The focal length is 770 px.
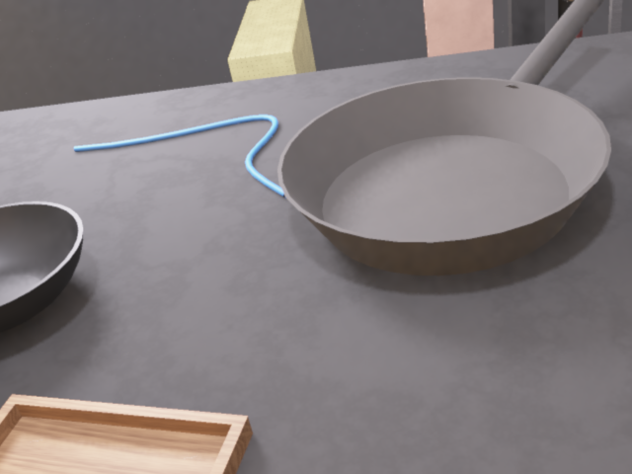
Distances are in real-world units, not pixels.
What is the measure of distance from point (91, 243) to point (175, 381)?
0.627 feet

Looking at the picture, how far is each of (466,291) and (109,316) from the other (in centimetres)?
24.2

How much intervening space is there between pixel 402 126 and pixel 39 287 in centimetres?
32.3

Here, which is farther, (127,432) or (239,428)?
(127,432)

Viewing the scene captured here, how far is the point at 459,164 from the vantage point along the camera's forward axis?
0.612m

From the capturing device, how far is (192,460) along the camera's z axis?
0.410m

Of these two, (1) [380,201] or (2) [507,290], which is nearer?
(2) [507,290]

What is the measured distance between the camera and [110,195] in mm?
673

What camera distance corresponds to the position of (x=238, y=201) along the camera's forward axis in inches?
24.73

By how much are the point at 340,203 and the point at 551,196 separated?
6.24 inches

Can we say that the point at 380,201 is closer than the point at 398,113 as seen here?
Yes

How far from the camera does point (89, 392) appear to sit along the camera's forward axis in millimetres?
471

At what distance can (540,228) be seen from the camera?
478 millimetres

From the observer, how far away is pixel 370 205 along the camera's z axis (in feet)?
1.914

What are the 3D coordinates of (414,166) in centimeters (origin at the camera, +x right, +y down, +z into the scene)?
(8.0, -5.8, 62.1)

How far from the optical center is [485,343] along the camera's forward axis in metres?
0.448

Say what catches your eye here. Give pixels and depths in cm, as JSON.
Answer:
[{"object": "pan", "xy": [450, 166], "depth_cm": 61.2}, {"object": "bowl", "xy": [2, 267], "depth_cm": 59.2}]

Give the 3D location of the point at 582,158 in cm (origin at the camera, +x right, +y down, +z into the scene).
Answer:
(19.5, -5.8, 55.5)
